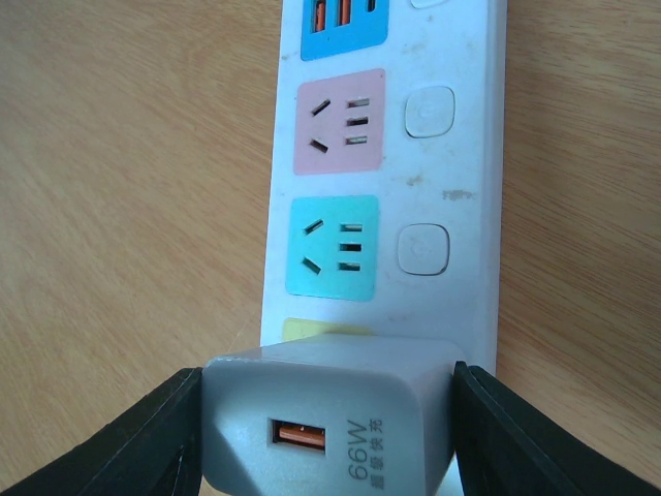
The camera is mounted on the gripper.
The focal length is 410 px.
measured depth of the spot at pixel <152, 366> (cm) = 21.9
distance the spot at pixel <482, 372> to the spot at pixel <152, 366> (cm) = 19.0
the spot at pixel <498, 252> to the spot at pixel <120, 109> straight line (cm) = 23.8
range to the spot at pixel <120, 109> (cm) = 25.0
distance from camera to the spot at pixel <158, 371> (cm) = 21.6
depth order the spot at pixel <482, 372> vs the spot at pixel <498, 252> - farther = spot at pixel <498, 252>
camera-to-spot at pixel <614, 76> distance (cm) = 12.6
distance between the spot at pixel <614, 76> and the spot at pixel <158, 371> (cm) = 23.5
